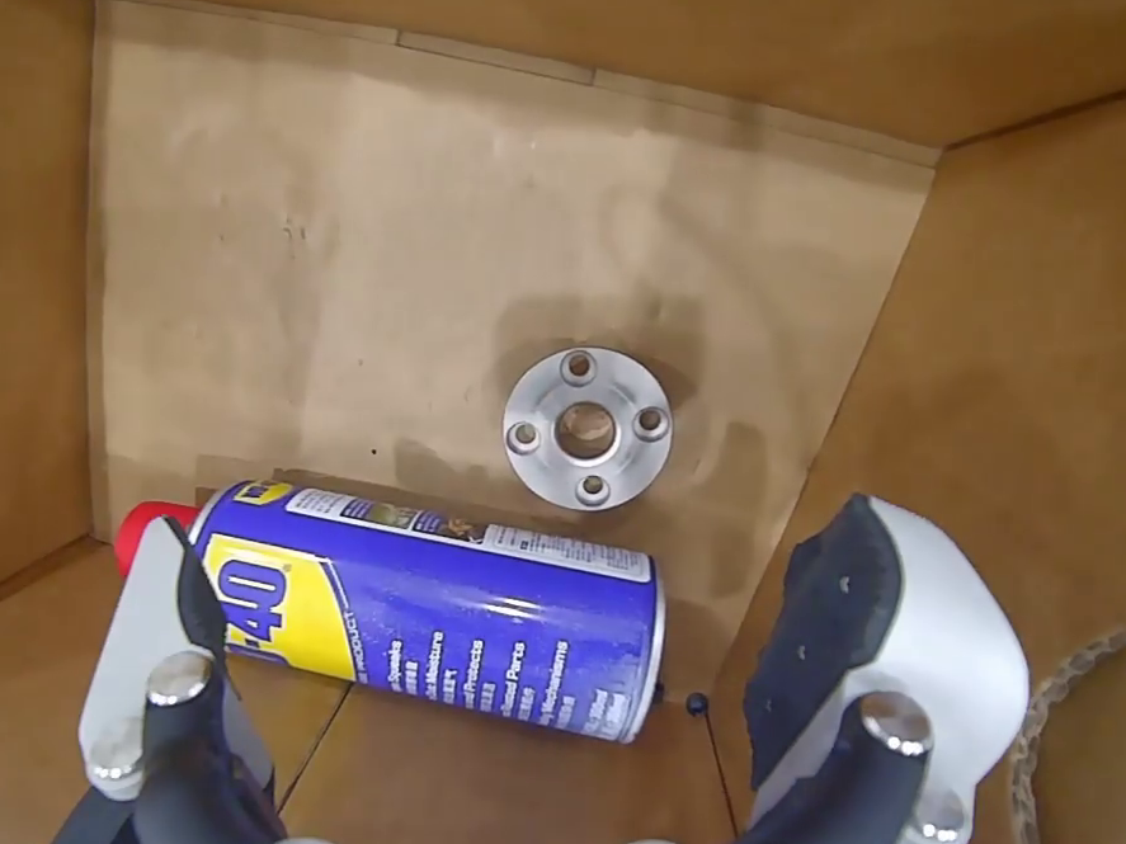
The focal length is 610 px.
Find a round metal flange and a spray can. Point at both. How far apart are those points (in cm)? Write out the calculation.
Round metal flange: pixel (584, 418), depth ≈ 21.3 cm
Spray can: pixel (489, 618), depth ≈ 18.8 cm
Gap across the image ≈ 7.3 cm
Depth gap = 21.3 - 18.8 = 2.5 cm
Distance = √(gap across the image² + depth gap²) = √(7.3² + 2.5²) = 7.7 cm
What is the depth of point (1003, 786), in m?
0.10
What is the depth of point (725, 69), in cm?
16.1
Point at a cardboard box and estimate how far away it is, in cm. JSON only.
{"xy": [849, 144], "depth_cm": 17.9}
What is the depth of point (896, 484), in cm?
16.3
